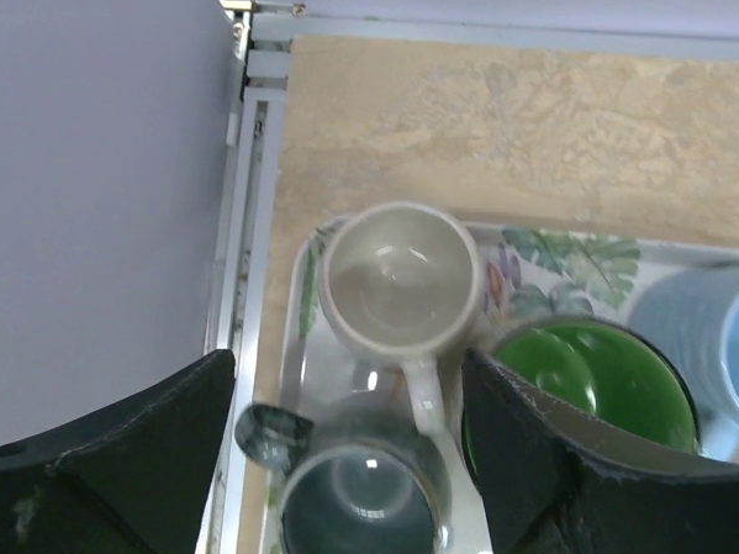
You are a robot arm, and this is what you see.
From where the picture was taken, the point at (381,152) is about 34.1 cm away.
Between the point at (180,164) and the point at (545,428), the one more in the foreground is the point at (545,428).
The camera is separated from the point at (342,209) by 33.9 cm.
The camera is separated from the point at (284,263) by 33.9 cm.
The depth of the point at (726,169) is 32.3 cm.
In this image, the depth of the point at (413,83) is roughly 34.4 cm.
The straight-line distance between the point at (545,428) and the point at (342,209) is 27.1 cm.
